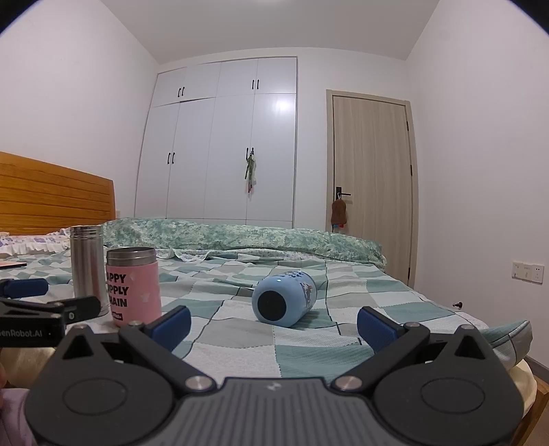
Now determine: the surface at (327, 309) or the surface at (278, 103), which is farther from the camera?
the surface at (278, 103)
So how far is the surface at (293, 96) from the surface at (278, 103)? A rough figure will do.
approximately 18 centimetres
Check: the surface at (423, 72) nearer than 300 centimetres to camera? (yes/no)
yes
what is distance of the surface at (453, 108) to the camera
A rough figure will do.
approximately 144 centimetres
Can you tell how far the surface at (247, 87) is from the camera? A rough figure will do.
approximately 233 centimetres
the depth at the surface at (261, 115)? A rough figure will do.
approximately 233 centimetres
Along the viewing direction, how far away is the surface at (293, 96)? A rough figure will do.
approximately 229 centimetres
